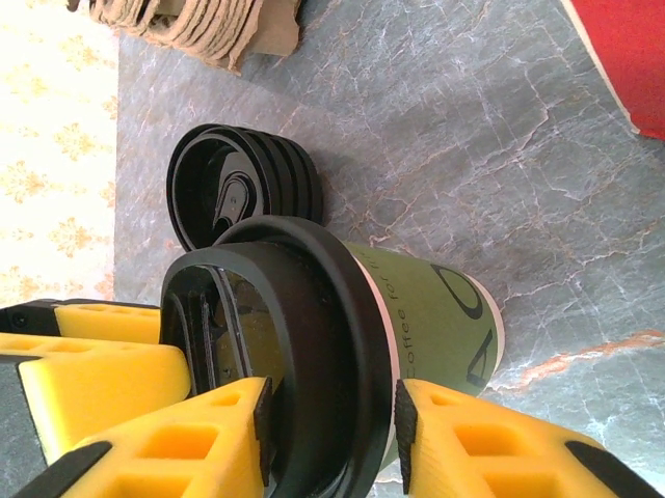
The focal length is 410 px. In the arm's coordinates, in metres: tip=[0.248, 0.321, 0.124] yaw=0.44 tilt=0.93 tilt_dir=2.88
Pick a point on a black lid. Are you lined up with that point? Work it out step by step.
Black lid: at (232, 175)
Where the gripper would land if lowered straight down: (338, 398)
Error right in the picture ≈ -0.152 m
Error up in the picture ≈ 0.093 m
Picture right, in the arm's axes = (cos(yaw), sin(yaw)) = (cos(0.44), sin(0.44)) = (0.905, 0.426)
Picture up, in the arm's axes = (-sin(yaw), cos(yaw)) = (-0.426, 0.905)
Move = error right × picture right + error up × picture up = -0.152 × (0.905, 0.426) + 0.093 × (-0.426, 0.905) = (-0.177, 0.019) m
Target = tip + move = (0.248, 0.321) + (-0.177, 0.019) = (0.071, 0.340) m
Distance to move = √((-0.177)² + 0.019²) = 0.178 m
Lined up (within 0.02 m)? 0.178 ≥ 0.02, so no
